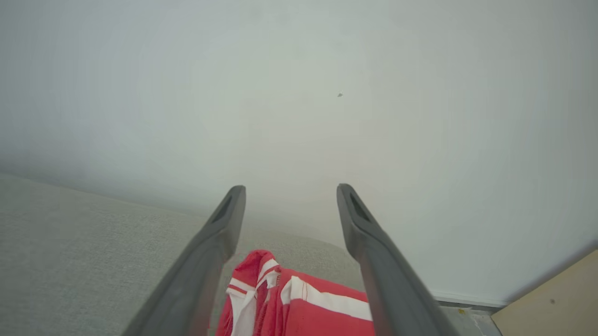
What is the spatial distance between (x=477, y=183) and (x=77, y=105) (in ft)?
2.448

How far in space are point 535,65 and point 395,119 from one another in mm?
249

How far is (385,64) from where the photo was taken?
34.1 centimetres

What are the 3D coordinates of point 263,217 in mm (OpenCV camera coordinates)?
(-76, 67, 488)

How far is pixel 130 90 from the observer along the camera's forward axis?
0.345 meters

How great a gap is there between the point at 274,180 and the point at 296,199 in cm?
6.4

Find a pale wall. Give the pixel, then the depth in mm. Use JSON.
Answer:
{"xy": [327, 93], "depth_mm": 360}

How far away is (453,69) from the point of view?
1.145ft

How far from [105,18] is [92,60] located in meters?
0.064

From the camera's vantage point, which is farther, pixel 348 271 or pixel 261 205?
pixel 261 205

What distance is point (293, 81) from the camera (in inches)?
13.74

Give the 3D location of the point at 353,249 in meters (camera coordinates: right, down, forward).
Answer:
(0.021, 0.024, 0.087)

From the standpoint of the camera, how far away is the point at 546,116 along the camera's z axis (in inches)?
16.06

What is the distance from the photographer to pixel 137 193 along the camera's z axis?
1.455 feet

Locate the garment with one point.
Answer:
[299,306]

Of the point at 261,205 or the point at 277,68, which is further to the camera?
the point at 261,205

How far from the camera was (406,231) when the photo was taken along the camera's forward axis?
529 mm

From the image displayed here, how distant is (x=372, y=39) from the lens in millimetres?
324

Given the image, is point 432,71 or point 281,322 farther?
point 432,71
